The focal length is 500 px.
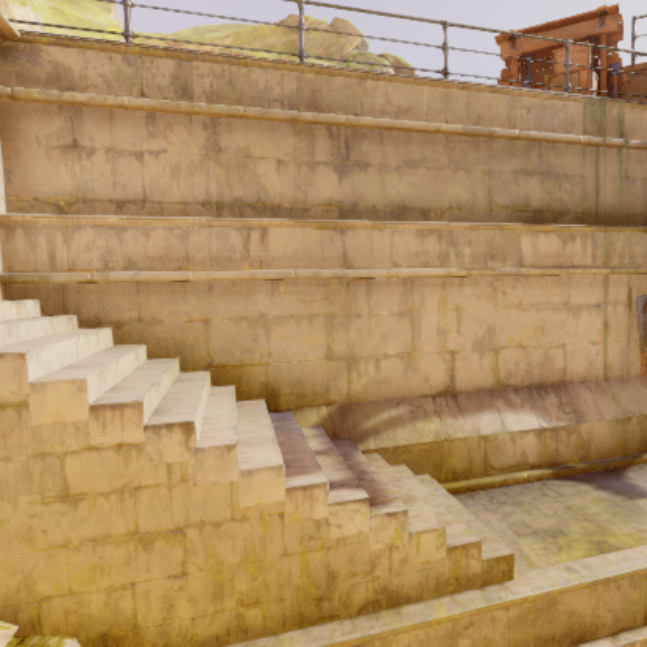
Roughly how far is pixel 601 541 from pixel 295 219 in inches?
214

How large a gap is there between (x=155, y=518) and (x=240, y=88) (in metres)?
5.28

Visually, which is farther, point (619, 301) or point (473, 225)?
point (619, 301)

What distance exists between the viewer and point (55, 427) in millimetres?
3885

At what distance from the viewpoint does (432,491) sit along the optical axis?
617 centimetres

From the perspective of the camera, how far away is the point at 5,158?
249 inches

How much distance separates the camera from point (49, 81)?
250 inches

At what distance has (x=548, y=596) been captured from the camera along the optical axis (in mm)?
4467

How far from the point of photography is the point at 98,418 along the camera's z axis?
3925mm

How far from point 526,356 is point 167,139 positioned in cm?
587

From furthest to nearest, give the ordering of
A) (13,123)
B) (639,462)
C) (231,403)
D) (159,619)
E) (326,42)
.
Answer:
(326,42)
(639,462)
(13,123)
(231,403)
(159,619)

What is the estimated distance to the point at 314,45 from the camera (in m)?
25.9

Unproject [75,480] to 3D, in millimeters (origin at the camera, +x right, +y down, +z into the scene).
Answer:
(-1757, 1138, 3925)

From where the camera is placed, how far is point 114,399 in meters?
4.04

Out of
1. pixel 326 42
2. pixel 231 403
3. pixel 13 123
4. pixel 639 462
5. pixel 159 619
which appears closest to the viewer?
pixel 159 619

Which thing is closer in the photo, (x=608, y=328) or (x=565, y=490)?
(x=565, y=490)

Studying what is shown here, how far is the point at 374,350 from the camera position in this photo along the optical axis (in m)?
6.99

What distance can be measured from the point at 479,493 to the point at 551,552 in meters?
1.67

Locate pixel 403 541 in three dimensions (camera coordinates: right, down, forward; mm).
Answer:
(726, 1933, 4390)

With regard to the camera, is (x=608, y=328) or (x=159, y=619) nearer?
(x=159, y=619)

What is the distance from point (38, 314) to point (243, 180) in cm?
286

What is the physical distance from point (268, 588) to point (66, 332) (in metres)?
3.38

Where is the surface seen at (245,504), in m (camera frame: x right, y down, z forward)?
(-0.59, 1.44, 4.14)
